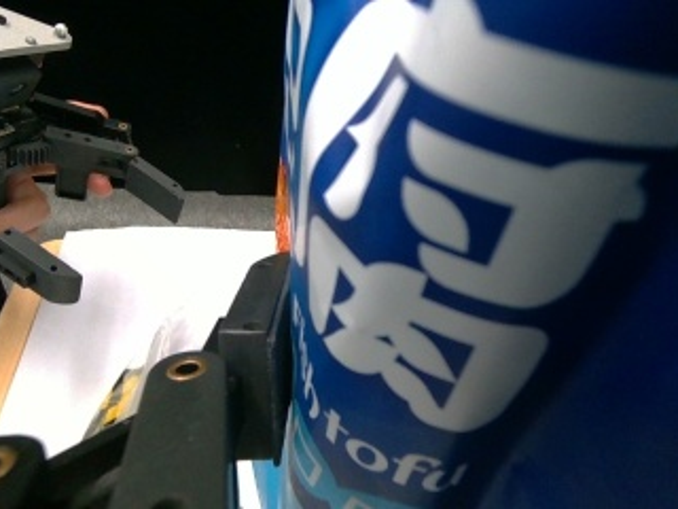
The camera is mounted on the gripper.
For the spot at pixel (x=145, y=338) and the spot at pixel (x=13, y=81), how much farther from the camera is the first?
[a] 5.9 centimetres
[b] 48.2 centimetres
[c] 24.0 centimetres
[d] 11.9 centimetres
[d]
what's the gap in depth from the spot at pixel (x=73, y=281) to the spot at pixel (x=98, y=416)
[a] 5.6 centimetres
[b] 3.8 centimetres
[a]
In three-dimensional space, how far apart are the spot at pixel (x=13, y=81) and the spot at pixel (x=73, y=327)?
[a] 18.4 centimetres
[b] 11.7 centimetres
[a]
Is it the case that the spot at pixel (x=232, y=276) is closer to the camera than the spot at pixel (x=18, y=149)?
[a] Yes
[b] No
[b]
